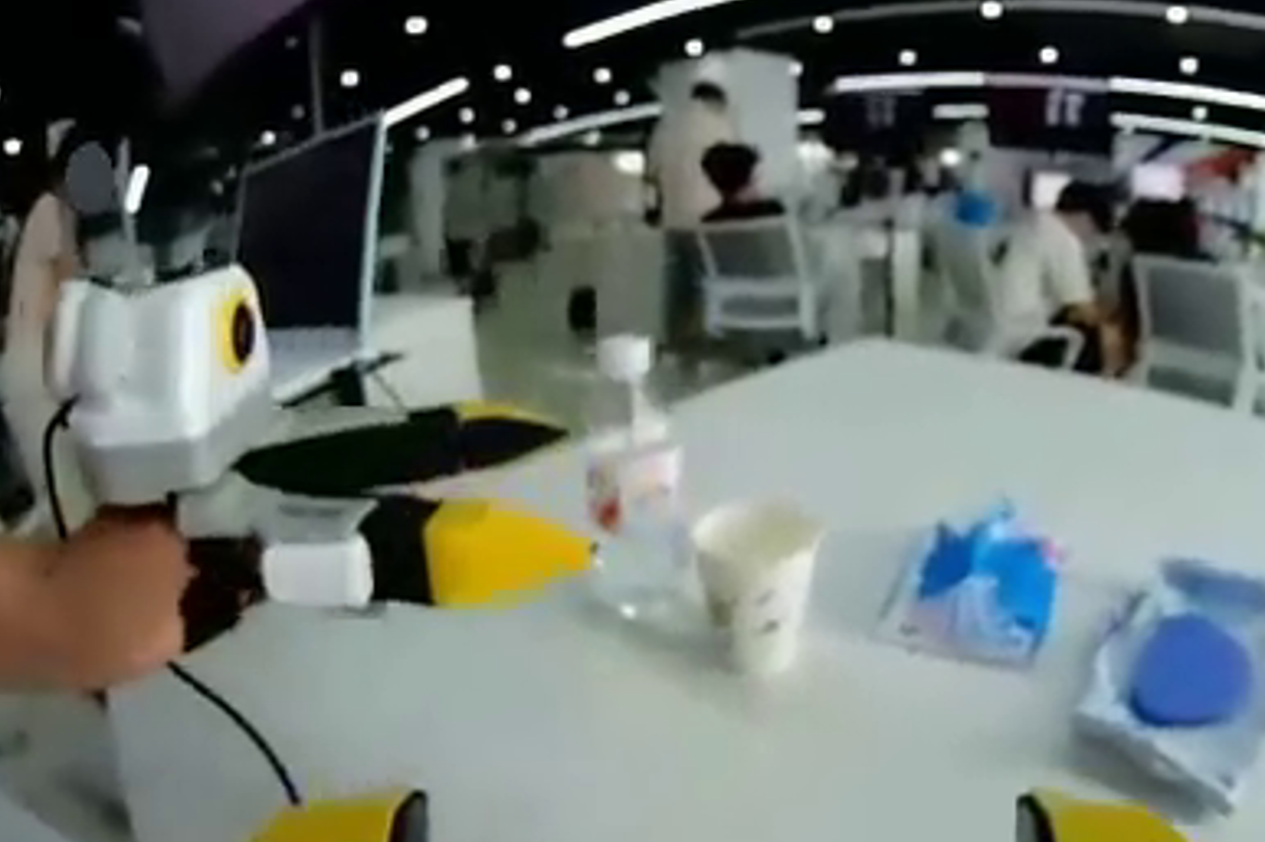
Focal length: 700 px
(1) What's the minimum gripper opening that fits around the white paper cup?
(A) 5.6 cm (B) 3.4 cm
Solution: (A)
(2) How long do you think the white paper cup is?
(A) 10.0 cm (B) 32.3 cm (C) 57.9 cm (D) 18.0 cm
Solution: (A)
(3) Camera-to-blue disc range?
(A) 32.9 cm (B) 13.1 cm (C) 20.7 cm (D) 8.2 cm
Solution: (A)
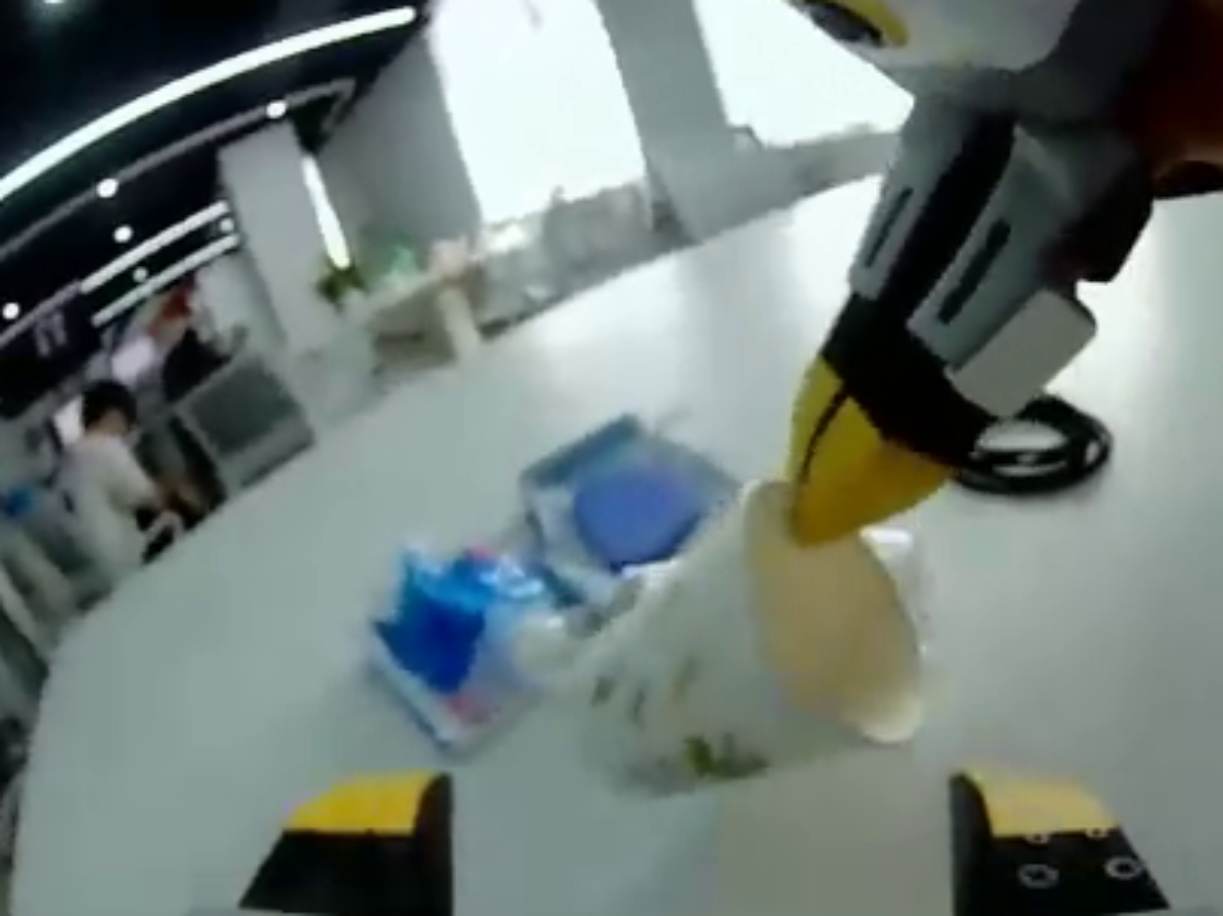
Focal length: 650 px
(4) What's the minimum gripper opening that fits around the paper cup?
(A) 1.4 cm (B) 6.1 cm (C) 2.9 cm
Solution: (B)
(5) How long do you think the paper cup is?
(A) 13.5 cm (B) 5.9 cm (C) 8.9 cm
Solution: (C)
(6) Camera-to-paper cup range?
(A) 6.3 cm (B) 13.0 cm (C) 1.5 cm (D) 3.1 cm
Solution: (B)
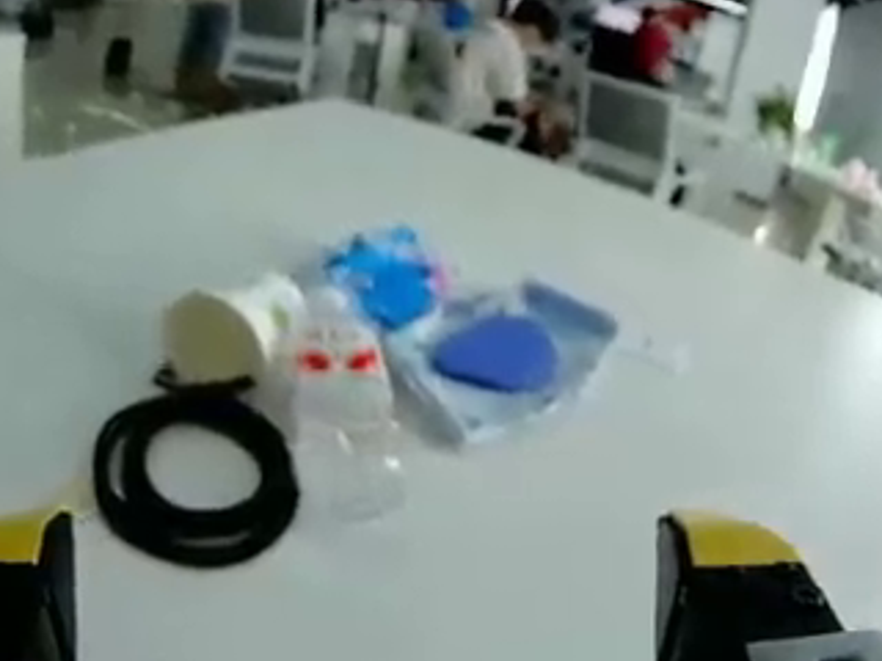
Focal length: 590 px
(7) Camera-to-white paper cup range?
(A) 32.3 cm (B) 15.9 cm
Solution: (A)
